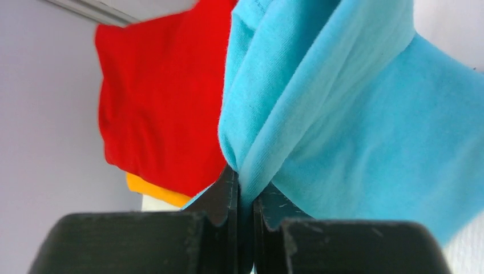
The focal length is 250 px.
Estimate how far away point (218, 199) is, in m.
0.089
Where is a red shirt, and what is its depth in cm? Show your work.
Position in the image: (160, 97)
Edges: (153, 195), (166, 15)
Apparent size = sqrt((166 - 153)^2 + (195 - 15)^2) = 180 px
True size: about 23.2 cm
Depth = focal length * true size / apparent size = 250 * 23.2 / 180 = 32.2 cm
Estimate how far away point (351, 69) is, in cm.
12.0
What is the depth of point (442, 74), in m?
0.138
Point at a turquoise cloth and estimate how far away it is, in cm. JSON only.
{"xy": [365, 131], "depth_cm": 14.5}
